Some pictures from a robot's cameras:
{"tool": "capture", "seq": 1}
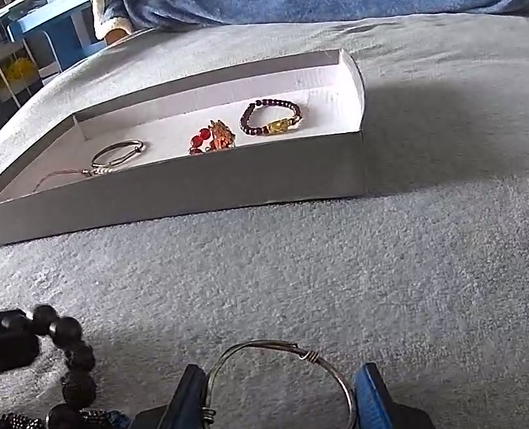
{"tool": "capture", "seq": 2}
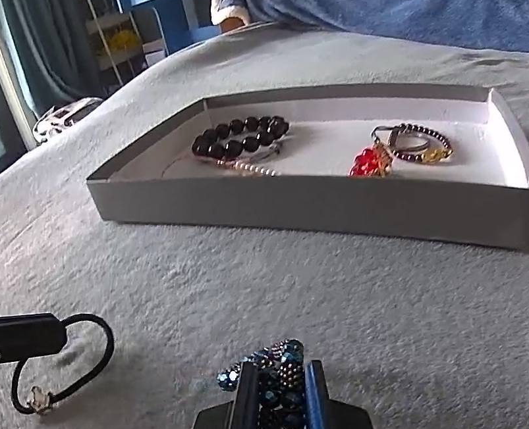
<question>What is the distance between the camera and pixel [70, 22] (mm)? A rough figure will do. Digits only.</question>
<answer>1826</answer>
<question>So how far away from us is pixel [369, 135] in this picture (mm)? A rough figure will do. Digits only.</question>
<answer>338</answer>
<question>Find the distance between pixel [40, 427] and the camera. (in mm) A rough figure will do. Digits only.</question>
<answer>144</answer>
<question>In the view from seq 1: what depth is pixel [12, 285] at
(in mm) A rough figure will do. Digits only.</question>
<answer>220</answer>
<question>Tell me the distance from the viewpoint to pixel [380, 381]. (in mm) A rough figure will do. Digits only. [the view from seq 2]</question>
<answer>139</answer>
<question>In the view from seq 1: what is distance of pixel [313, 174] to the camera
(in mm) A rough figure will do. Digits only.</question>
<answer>205</answer>
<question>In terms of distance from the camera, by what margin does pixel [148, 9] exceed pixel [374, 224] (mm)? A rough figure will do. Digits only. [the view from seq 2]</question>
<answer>1794</answer>
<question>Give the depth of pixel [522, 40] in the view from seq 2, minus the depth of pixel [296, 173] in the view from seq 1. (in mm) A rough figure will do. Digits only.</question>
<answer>504</answer>
